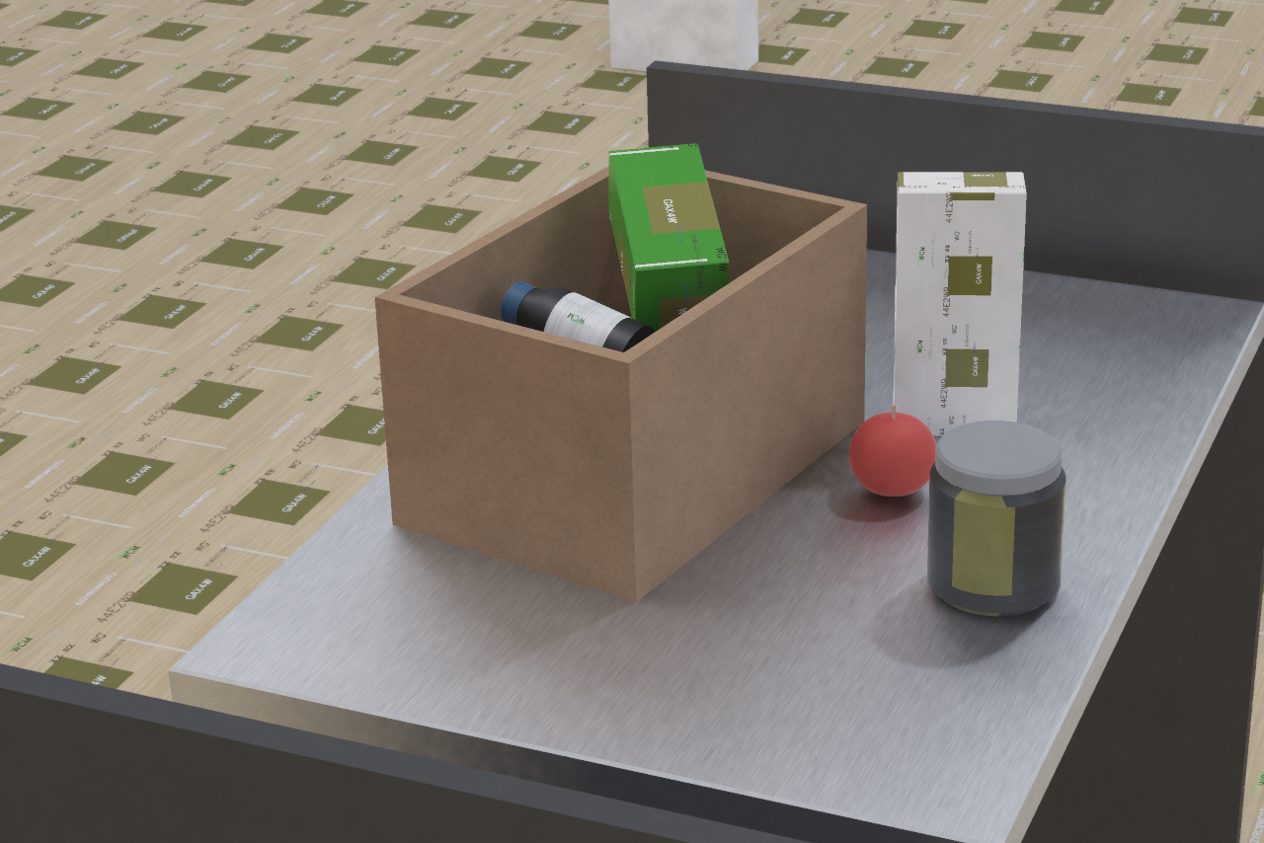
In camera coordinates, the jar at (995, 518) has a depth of 1.61 meters.
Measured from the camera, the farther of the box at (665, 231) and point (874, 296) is point (874, 296).
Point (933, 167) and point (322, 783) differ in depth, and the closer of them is point (322, 783).
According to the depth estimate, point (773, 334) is 1.75 meters from the camera.
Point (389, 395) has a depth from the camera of 1.73 meters.
